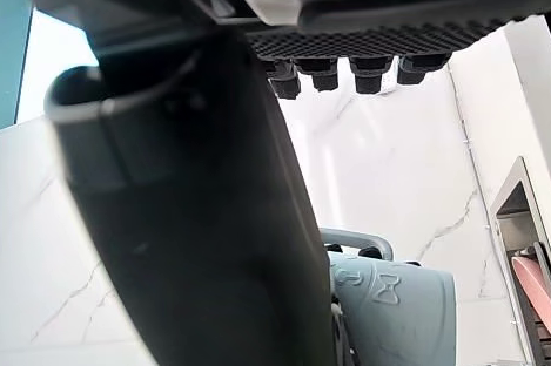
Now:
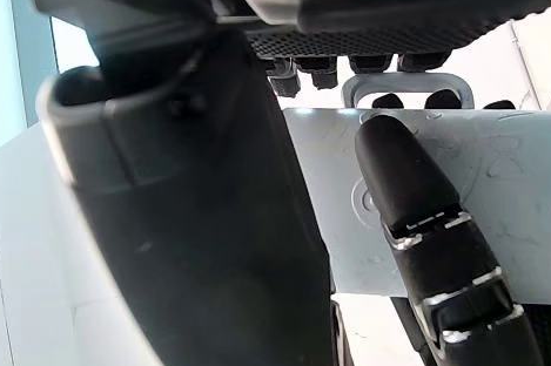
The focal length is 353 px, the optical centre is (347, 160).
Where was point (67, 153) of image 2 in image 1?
on the gripper
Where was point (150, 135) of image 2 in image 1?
on the gripper
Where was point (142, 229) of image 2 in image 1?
on the gripper
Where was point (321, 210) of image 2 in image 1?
hidden
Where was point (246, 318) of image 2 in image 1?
on the gripper
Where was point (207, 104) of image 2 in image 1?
on the gripper
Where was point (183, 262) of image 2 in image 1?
on the gripper
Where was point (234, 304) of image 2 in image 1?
on the gripper
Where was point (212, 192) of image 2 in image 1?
on the gripper
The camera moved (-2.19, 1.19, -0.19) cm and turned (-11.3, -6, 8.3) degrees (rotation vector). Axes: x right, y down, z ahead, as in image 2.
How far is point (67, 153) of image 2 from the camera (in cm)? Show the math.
Same point in image 1: it moves with the camera, so can't triangulate
Estimated depth ~ 4.7 cm
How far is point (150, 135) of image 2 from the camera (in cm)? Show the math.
Same point in image 1: it moves with the camera, so can't triangulate
Estimated depth ~ 4.8 cm
